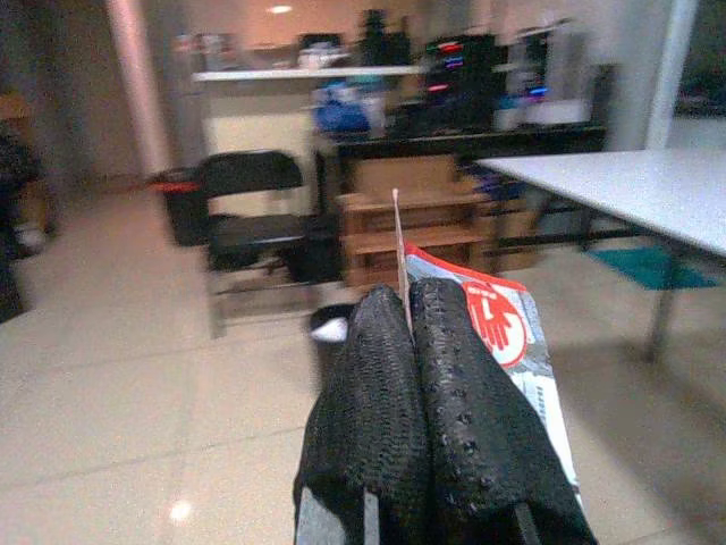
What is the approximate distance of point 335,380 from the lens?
7.3 cm

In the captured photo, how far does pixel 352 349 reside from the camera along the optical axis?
0.248ft

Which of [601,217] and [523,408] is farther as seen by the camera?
[601,217]

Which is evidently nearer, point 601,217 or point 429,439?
point 429,439

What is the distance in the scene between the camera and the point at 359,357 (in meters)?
0.071

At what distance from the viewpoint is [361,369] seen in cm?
6.9

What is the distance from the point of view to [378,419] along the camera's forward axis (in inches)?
2.40

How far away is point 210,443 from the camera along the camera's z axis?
1.109 m

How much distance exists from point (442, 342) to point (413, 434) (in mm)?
18

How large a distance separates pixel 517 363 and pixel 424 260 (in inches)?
1.51

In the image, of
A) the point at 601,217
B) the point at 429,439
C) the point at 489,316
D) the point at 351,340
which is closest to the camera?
the point at 429,439

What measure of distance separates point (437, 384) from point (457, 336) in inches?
0.49

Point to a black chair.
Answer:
(252, 221)

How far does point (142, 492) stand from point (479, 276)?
1.099 metres

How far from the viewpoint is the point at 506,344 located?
0.115 meters

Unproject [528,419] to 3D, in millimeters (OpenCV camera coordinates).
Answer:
(22, 20, 64)

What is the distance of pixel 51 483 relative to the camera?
1.011 m

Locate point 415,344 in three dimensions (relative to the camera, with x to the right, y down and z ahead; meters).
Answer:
(0.008, 0.012, 0.078)
